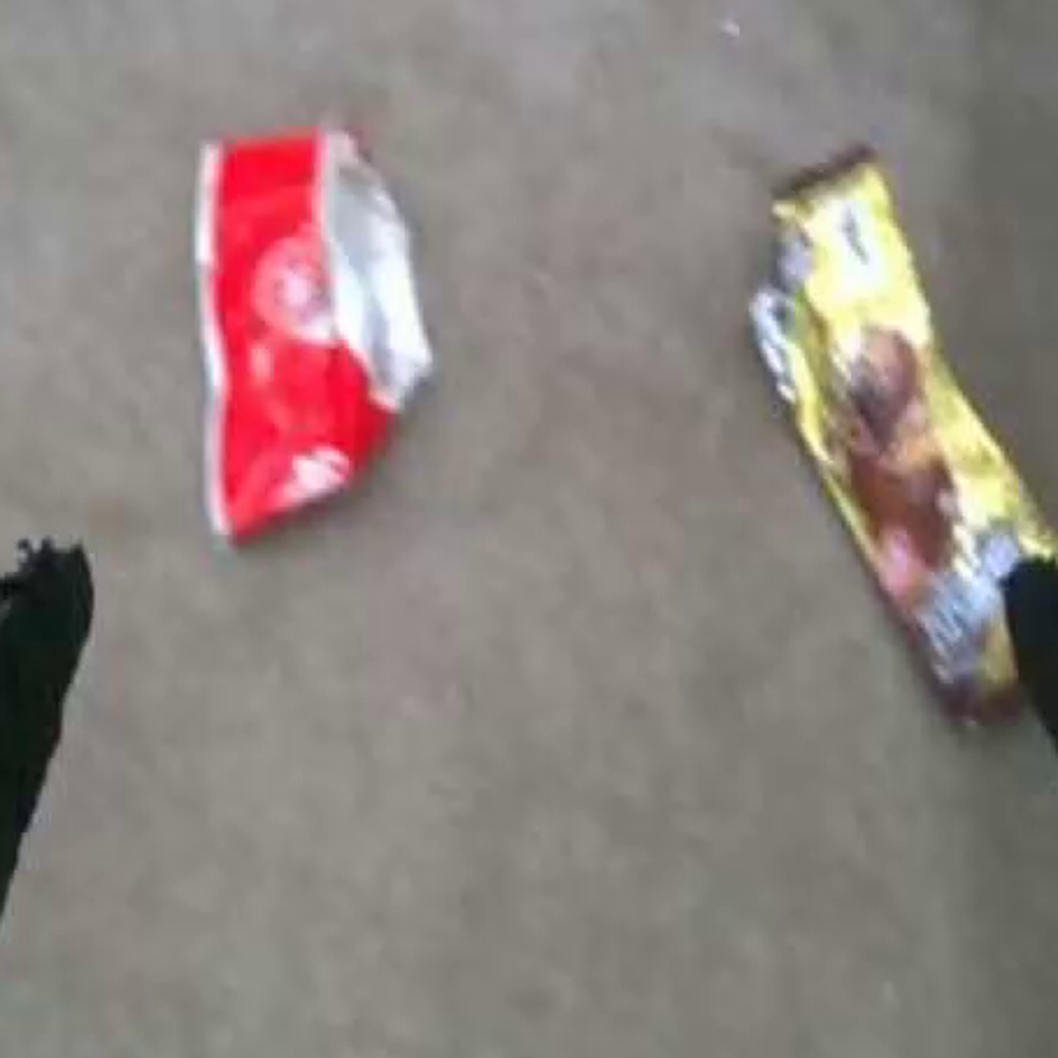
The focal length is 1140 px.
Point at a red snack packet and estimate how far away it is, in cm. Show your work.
Pixel: (298, 324)
Edge pixels: (201, 338), (424, 327)
Apparent span = √((424 − 201)² + (338 − 327)²) = 223 px
True span ≈ 9.8 cm
Depth = focal length × true span / apparent span = 1140 × 9.8 / 223 = 50.1 cm
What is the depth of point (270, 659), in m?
0.455
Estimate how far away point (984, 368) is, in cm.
53.4
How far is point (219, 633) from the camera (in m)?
0.457
